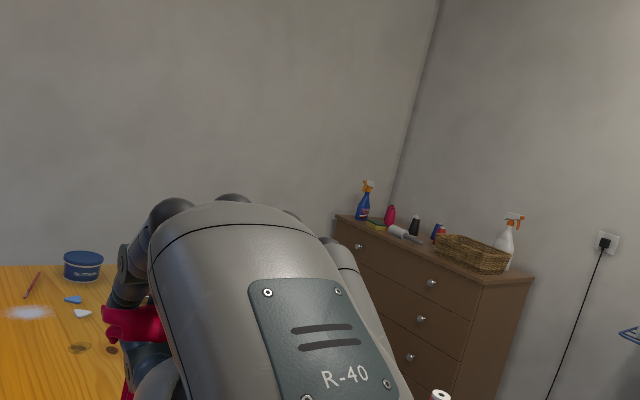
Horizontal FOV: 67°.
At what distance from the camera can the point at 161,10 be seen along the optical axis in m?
1.85

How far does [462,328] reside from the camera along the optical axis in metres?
2.03

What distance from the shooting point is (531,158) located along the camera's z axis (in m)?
2.32

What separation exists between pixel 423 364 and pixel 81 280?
1510 mm

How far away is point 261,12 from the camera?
2.11 meters

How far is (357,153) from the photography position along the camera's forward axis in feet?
8.88

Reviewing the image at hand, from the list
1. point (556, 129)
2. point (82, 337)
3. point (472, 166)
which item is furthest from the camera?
point (472, 166)

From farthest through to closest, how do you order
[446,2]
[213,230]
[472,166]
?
[446,2], [472,166], [213,230]

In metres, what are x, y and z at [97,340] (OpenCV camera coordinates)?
(-0.472, 0.298, 1.019)

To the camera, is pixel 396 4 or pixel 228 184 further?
pixel 396 4

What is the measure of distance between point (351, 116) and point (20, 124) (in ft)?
5.06

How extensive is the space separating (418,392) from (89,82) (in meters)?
1.88

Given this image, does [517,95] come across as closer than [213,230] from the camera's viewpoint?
No

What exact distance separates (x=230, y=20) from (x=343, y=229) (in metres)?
1.20

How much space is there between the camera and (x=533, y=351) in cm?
224.3

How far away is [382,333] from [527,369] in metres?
2.43

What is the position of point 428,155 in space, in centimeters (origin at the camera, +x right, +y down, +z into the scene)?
(62.7, -25.7, 277.8)

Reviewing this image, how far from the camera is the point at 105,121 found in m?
1.83

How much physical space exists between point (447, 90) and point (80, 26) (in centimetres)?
186.7

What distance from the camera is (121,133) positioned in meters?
1.88

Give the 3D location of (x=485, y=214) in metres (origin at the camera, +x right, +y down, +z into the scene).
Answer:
(0.854, 0.075, 2.480)

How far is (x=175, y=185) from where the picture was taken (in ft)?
6.82

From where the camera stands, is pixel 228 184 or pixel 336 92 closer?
pixel 228 184
